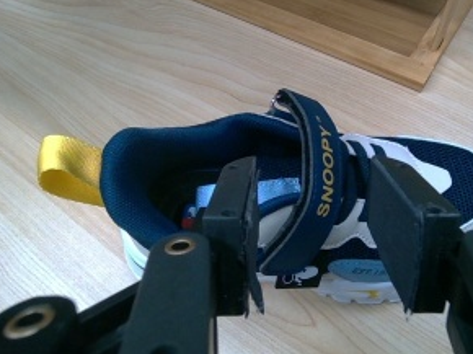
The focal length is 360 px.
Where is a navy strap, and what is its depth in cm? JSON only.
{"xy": [291, 252], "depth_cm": 14.8}
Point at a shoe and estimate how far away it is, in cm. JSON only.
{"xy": [162, 163], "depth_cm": 17.5}
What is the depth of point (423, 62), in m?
0.28
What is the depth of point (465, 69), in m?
0.28
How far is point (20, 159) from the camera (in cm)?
28.0
